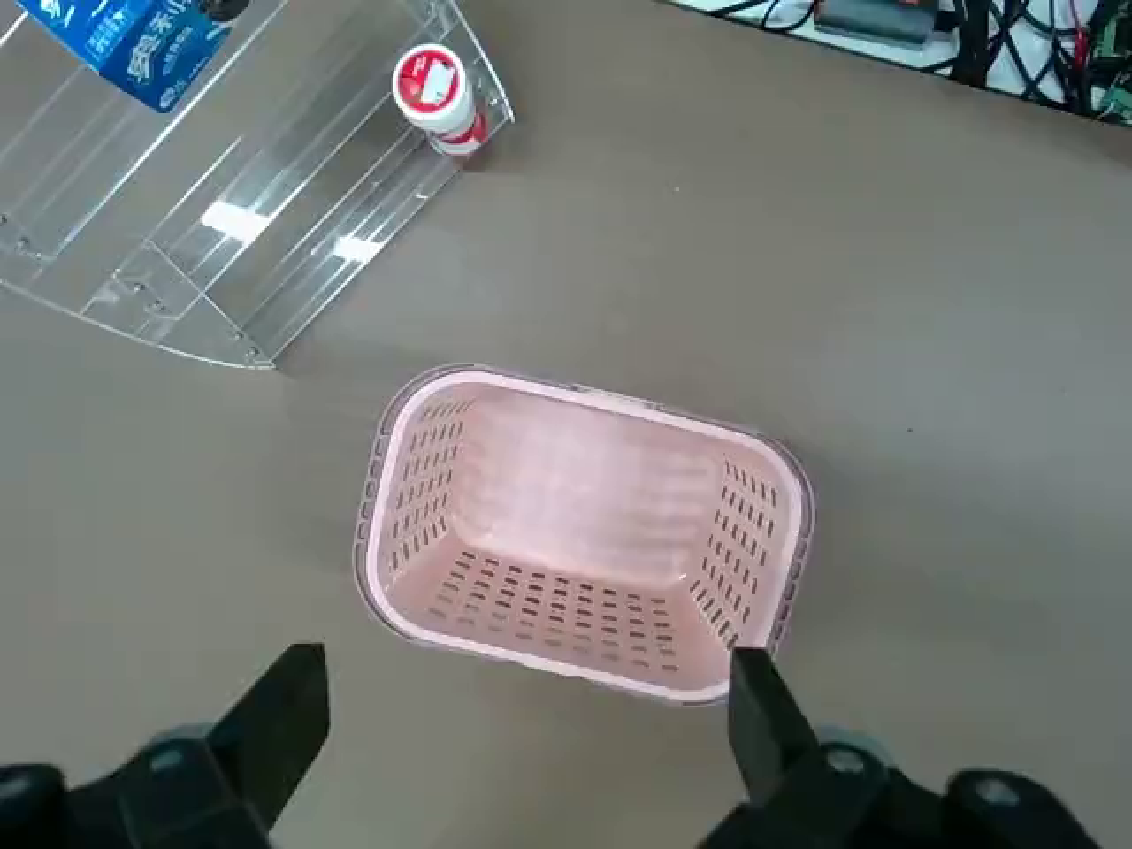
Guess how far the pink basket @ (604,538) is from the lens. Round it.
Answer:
0.64 m
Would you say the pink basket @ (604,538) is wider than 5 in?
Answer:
Yes
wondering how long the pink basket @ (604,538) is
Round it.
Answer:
0.30 m
